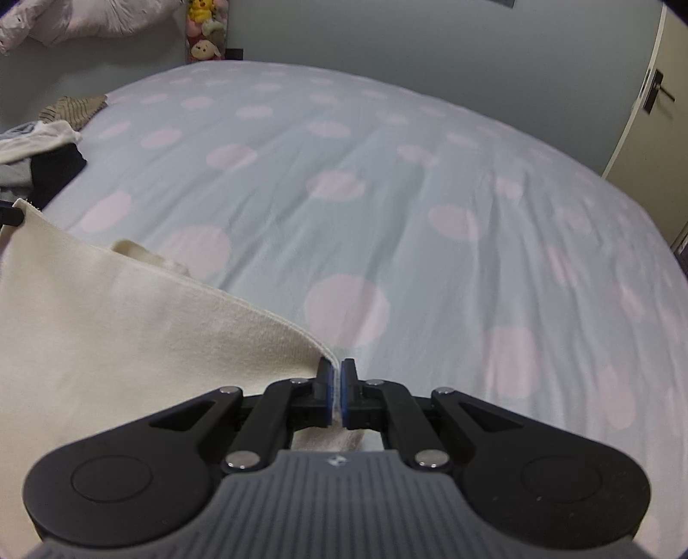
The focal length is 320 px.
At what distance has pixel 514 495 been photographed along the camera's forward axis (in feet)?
0.137

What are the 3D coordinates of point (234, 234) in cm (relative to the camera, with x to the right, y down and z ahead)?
(-9.9, -5.2, 29.6)

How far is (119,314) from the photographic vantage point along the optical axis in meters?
0.177

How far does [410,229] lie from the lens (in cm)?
33.6

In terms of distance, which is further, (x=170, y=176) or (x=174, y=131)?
(x=174, y=131)

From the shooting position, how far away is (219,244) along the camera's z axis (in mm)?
285

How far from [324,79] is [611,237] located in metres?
0.797

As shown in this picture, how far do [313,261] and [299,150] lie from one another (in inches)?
8.88

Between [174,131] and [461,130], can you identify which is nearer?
[174,131]

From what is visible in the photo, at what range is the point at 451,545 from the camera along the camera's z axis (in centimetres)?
3.4

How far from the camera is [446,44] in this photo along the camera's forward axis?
116.7cm

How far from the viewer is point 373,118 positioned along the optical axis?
1.859ft

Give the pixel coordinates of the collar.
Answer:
[129,250]

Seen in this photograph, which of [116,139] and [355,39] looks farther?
[355,39]

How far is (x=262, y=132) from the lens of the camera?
1.488ft

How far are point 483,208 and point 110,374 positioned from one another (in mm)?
445

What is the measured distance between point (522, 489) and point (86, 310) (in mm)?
252

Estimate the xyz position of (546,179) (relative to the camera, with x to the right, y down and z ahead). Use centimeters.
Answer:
(43.6, -23.0, 54.0)
